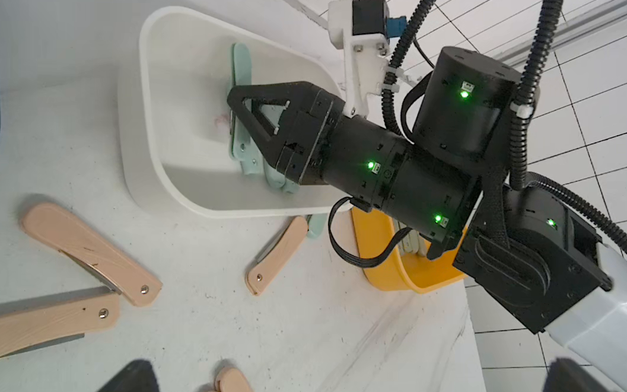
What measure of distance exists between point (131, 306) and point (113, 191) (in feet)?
0.26

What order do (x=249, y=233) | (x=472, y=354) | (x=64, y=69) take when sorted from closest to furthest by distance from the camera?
(x=64, y=69), (x=249, y=233), (x=472, y=354)

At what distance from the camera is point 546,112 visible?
75.5 cm

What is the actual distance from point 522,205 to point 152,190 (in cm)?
24.5

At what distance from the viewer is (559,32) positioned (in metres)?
0.73

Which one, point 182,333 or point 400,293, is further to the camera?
point 400,293

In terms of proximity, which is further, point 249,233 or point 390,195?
point 249,233

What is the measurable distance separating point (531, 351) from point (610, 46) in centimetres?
55.2

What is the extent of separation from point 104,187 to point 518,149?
287 millimetres

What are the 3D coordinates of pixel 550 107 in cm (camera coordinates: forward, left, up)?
(74.9, -47.3, 16.6)

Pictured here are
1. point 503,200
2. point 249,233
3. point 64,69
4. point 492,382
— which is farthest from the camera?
point 492,382

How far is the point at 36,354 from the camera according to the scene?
260 mm

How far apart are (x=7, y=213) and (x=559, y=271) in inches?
13.24

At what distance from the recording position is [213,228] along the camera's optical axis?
37.0 cm

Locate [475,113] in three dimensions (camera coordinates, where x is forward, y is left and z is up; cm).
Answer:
(23.1, -9.8, 4.7)

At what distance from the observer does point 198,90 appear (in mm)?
386

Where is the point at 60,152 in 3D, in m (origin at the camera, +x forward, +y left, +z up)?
(0.290, 0.175, 0.031)

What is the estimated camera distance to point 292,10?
21.26 inches

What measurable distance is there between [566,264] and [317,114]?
0.589ft

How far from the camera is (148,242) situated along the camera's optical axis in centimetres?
32.3

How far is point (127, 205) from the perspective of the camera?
1.039 ft

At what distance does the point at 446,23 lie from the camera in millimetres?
685

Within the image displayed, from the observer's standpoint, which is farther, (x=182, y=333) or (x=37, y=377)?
(x=182, y=333)
